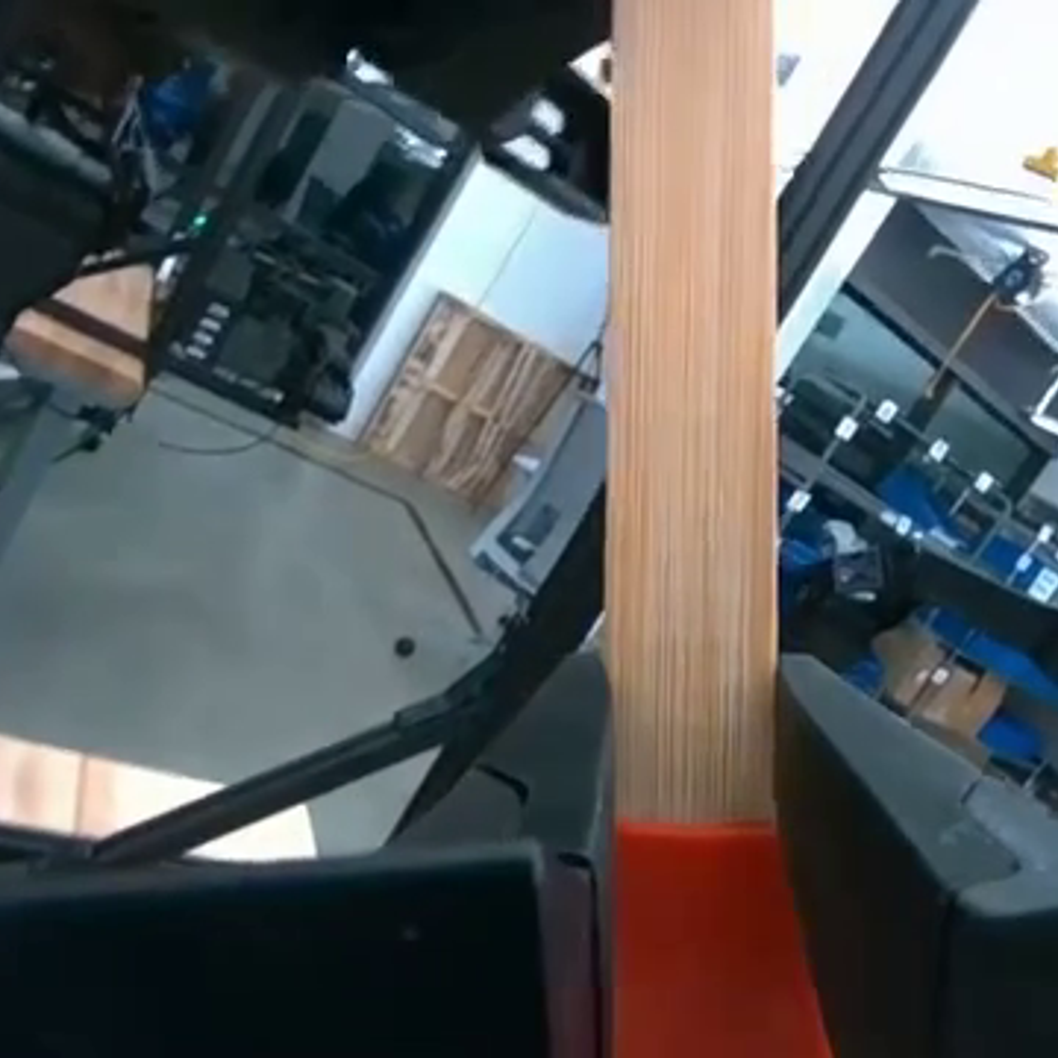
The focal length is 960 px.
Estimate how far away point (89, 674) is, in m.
2.231
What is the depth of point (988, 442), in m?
5.239
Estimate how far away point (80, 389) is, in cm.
159.4
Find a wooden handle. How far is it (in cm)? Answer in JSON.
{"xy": [692, 630], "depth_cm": 9.6}
